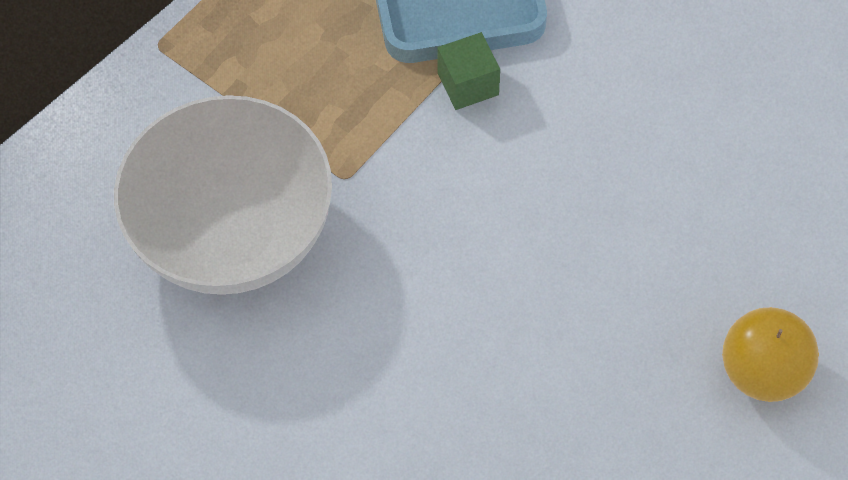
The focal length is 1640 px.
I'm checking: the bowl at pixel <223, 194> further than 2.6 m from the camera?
no
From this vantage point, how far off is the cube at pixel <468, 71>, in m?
~1.28 m
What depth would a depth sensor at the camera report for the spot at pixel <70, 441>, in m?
~1.19 m
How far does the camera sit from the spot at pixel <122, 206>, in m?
~1.21 m
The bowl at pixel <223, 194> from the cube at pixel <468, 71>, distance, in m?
~0.21 m
